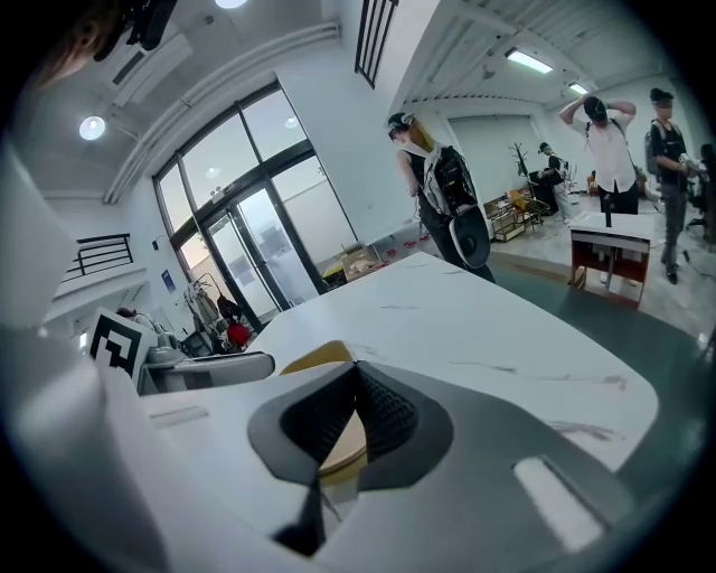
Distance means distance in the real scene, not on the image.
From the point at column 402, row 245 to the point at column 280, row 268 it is 2.10 metres.
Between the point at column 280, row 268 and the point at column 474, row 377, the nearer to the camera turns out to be the point at column 474, row 377.
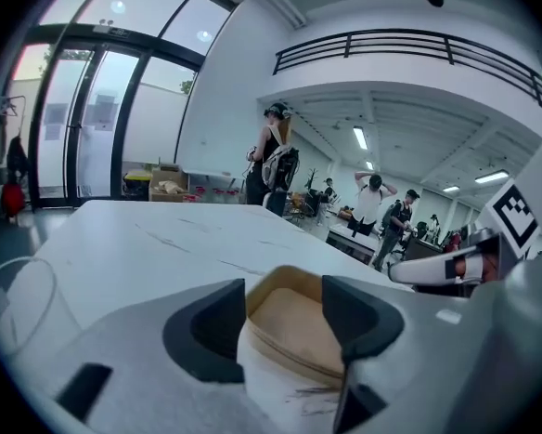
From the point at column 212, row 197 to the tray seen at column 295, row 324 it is 2.11 metres.
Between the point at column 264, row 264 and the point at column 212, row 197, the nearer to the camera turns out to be the point at column 264, row 264.
